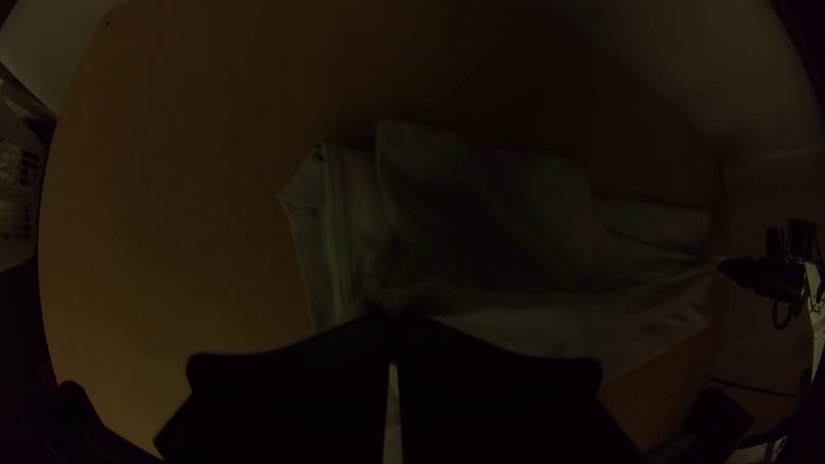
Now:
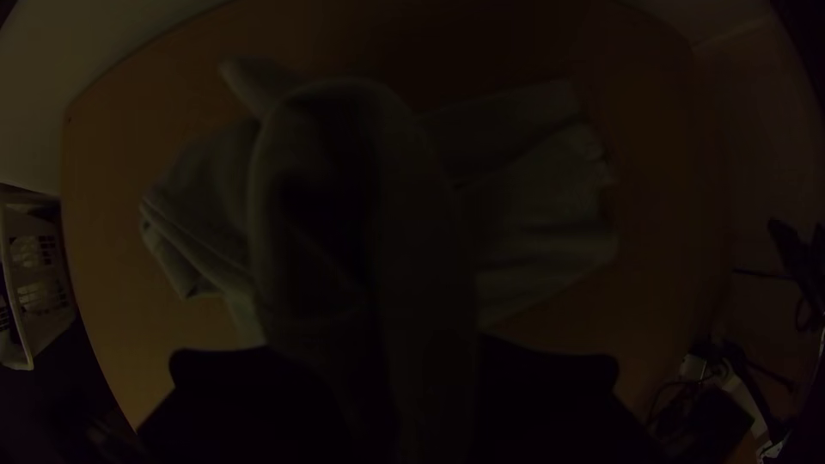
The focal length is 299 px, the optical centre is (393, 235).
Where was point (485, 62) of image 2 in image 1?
[596, 146]
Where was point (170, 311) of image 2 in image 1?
[161, 323]
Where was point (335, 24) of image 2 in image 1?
[470, 45]
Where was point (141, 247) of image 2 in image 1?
[140, 222]
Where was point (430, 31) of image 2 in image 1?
[557, 94]
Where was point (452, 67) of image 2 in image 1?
[572, 141]
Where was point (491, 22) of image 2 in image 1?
[603, 106]
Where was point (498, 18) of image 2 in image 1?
[608, 104]
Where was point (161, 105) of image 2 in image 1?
[227, 47]
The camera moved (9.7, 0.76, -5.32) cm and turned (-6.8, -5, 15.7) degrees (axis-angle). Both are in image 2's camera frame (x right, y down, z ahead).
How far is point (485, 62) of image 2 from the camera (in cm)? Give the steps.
Match in image 1: (596, 146)
Lens distortion: too large to triangulate
Depth by eye ≈ 26.7 cm
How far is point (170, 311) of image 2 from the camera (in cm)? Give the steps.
Match in image 1: (161, 323)
Lens distortion: too large to triangulate
Depth by eye ≈ 23.8 cm
